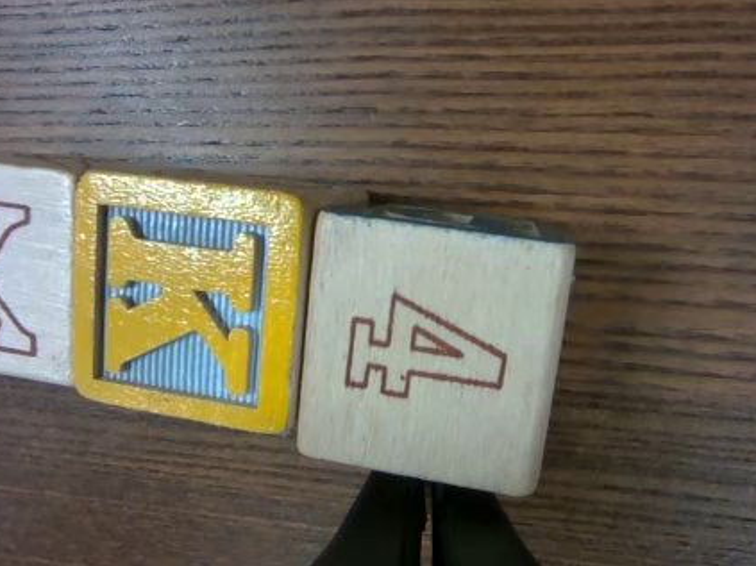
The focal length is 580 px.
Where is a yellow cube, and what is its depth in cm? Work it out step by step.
Pixel: (190, 300)
Edge pixels: (172, 414), (193, 183)
Size in pixels = sqrt((193 - 172)^2 + (414 - 183)^2) = 232 px
Real size: about 2.9 cm
Distance from the camera = focal length * real size / size in pixels = 580 * 2.9 / 232 = 7.2 cm
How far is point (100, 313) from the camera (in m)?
0.072
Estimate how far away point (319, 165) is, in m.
0.096
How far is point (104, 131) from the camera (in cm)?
10.1
